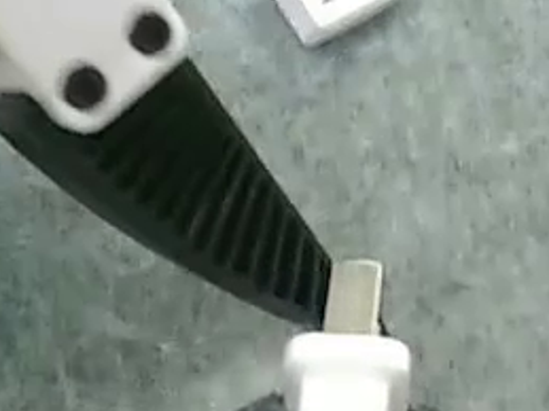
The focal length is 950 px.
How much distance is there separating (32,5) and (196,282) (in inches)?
8.81

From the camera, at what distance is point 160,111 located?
0.420ft

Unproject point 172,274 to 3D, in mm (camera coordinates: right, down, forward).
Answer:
(-34, 23, 329)

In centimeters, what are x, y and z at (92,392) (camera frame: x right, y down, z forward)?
(-5.7, 6.0, 31.1)

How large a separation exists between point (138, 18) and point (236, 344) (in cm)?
22.1

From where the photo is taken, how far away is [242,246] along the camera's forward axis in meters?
0.14

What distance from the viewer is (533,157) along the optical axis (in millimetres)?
385

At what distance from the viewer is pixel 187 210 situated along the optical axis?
0.13 metres

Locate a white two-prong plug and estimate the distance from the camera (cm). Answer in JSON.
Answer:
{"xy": [346, 399], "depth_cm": 12.5}

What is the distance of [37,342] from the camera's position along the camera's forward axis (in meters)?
0.31

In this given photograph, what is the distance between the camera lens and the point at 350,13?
356mm

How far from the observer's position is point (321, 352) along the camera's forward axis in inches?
5.10

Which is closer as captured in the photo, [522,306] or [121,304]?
[121,304]

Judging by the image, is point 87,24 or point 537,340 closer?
point 87,24

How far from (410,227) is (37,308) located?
0.14 metres

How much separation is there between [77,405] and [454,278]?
0.14 m

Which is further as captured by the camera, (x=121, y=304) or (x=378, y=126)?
(x=378, y=126)

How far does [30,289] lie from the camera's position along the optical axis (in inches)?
12.43
